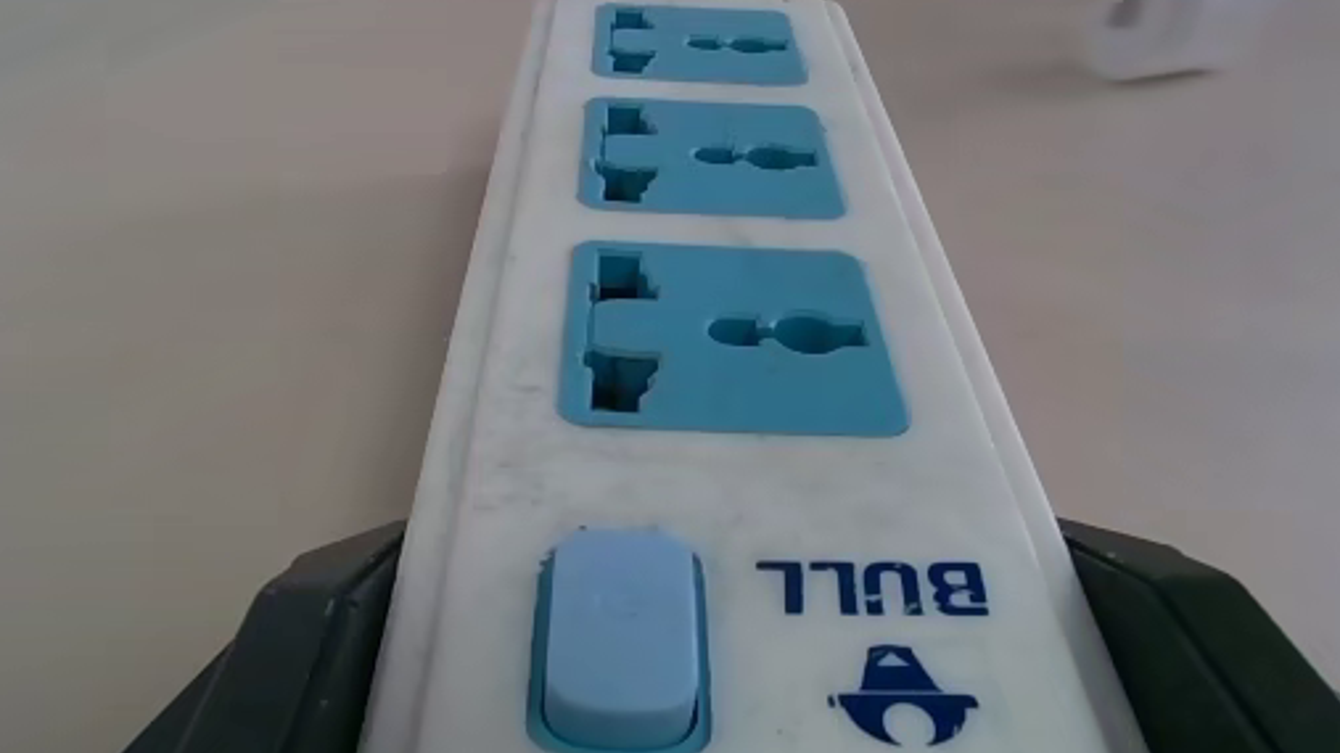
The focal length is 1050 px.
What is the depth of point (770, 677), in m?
0.074
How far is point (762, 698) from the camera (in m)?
0.073
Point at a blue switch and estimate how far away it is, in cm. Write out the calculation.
Position in the image: (619, 685)
Edge pixels: (535, 644), (704, 644)
Size in pixels = 704 - 535 = 169 px
Actual size ~ 1.2 cm
Distance = focal length * actual size / size in pixels = 1050 * 1.2 / 169 = 7.5 cm
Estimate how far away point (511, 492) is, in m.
0.087
